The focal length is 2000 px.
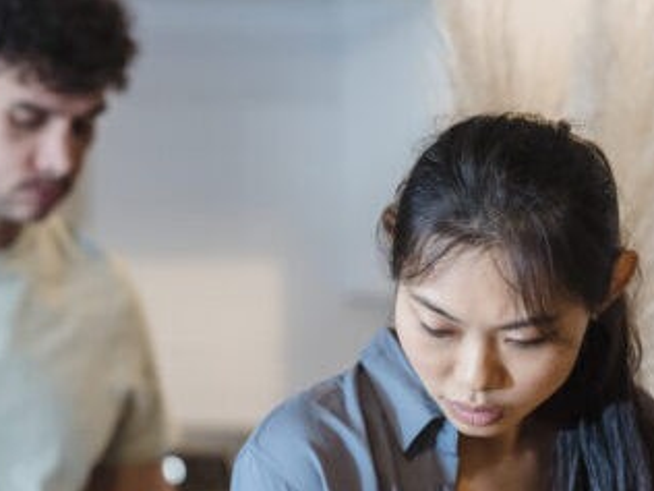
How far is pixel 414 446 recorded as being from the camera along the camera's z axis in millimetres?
1207

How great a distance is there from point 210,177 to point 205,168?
0.02 m

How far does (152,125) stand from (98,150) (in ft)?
0.34

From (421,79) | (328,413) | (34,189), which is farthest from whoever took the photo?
(421,79)

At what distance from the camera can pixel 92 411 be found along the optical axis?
6.31 feet

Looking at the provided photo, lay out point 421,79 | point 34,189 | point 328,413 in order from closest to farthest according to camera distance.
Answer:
point 328,413 < point 34,189 < point 421,79

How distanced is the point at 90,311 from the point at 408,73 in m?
1.27

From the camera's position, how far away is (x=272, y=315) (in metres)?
3.54

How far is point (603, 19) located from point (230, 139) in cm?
135

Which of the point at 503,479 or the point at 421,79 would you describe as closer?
the point at 503,479

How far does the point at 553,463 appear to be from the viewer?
128 cm

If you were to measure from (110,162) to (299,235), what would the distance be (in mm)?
358

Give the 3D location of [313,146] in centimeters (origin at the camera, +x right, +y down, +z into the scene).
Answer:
(-2, -18, 356)

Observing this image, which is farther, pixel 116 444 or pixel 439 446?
pixel 116 444

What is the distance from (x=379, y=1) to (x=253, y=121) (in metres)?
0.51

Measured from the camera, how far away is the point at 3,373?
186 centimetres

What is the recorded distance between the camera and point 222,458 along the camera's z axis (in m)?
3.23

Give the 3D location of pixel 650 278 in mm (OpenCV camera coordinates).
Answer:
(328, 34, 2037)

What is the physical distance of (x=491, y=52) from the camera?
7.05 ft

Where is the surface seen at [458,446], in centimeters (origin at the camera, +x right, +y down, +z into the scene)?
(8, 12, 123)

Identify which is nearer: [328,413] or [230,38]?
[328,413]

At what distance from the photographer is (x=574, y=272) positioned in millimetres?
1160

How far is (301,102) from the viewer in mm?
3554
